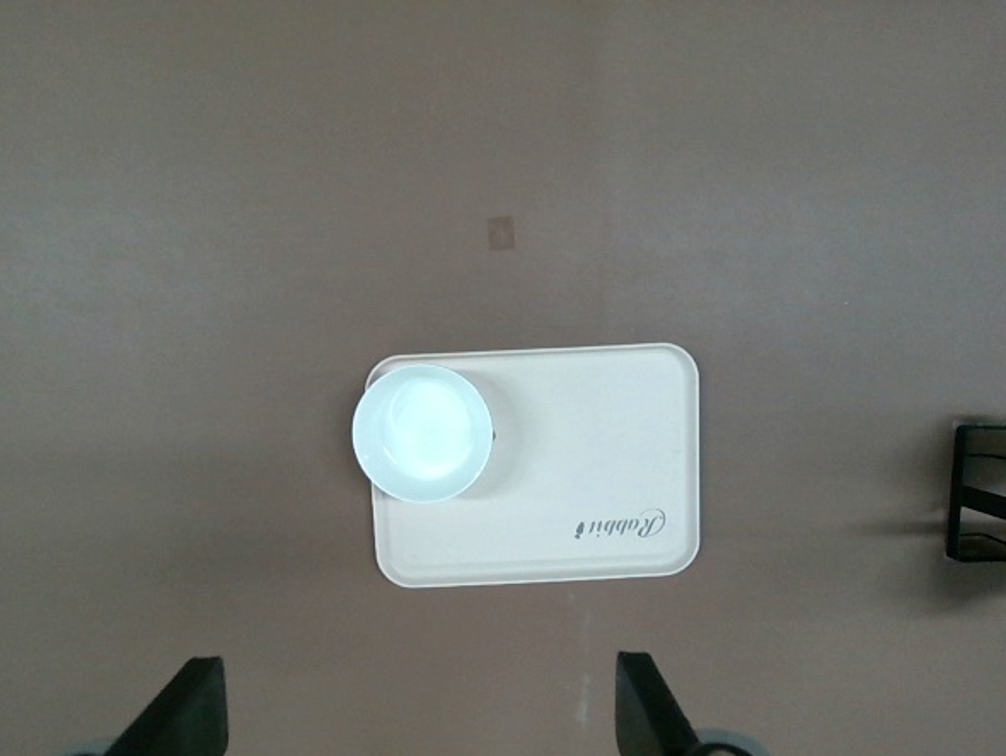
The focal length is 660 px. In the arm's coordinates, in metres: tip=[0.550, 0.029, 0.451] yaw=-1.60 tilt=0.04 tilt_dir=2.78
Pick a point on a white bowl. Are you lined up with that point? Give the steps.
White bowl: pixel (423, 436)
Going straight down, the gripper lands at: (461, 424)
Error right in the image ≈ -0.034 m
Error up in the image ≈ -0.010 m
Image right, in the arm's axes = (cos(yaw), sin(yaw)) = (cos(-1.60), sin(-1.60)) = (-0.029, -1.000)
Image up, in the arm's axes = (-sin(yaw), cos(yaw)) = (1.000, -0.029)
Move = error right × image right + error up × image up = -0.034 × (-0.029, -1.000) + (-0.010) × (1.000, -0.029) = (-0.009, 0.034) m
New position = tip + move = (0.550, 0.029) + (-0.009, 0.034) = (0.541, 0.063) m
Distance to move = √((-0.009)² + 0.034²) = 0.035 m
Lined up (within 0.02 m)? 0.035 ≥ 0.02, so no
